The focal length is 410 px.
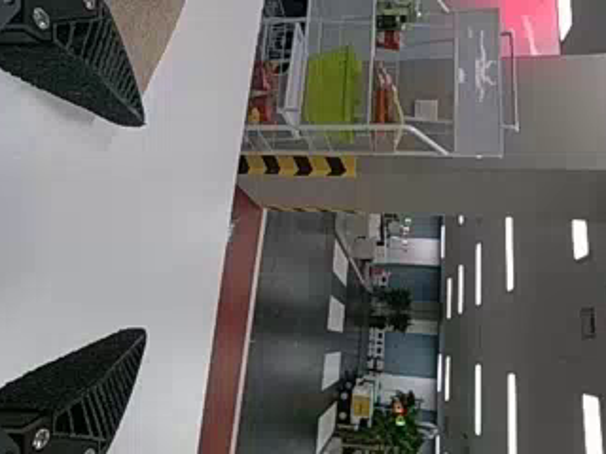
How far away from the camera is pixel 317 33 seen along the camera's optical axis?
1969 millimetres

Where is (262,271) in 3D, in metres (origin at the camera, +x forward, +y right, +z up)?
(3.334, -0.328, -0.359)

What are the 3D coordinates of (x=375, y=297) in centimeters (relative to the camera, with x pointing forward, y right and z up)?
(1210.6, 214.8, -209.1)

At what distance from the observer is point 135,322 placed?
409 mm

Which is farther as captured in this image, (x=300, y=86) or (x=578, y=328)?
(x=578, y=328)

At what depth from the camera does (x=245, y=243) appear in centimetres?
295.4

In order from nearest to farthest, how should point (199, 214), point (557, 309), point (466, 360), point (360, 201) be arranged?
point (199, 214) < point (360, 201) < point (557, 309) < point (466, 360)

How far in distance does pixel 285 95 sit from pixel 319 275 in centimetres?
374.9

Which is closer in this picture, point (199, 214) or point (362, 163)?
point (199, 214)

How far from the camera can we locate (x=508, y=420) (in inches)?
220.44

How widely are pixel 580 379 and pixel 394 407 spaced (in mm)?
5621

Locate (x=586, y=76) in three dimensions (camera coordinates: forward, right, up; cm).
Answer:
(209.1, 146.7, 78.1)

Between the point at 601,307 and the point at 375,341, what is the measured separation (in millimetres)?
8515

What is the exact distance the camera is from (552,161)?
202.2 centimetres

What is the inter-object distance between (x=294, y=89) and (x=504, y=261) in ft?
18.11

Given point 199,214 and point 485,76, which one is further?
point 485,76

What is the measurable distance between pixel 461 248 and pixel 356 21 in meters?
9.35

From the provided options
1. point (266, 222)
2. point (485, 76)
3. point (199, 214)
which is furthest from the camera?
point (266, 222)

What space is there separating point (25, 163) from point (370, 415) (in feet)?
27.87

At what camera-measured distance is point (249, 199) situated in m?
3.00

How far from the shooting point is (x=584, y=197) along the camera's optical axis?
7.484 ft

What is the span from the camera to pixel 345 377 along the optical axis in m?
8.35

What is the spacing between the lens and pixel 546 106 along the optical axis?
209.6 centimetres
